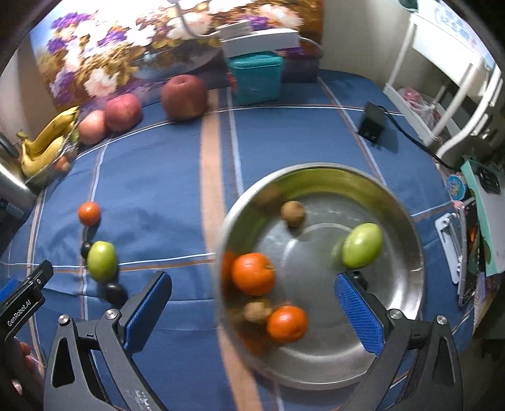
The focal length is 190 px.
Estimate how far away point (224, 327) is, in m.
0.14
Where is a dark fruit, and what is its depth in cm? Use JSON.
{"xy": [116, 294], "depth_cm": 16.4}
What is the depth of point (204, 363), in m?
0.15
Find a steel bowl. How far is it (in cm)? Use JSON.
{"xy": [339, 197], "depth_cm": 21.4}
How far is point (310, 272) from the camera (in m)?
0.19
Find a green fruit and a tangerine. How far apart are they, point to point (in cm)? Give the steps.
Green fruit: at (362, 247), depth ≈ 16.3 cm
Tangerine: at (253, 274), depth ≈ 15.7 cm
Gap across the image ≈ 10.6 cm
Depth gap = 16.3 − 15.7 = 0.6 cm
Straight-line distance = √(gap across the image² + depth gap²) = √(10.6² + 0.6²) = 10.6 cm
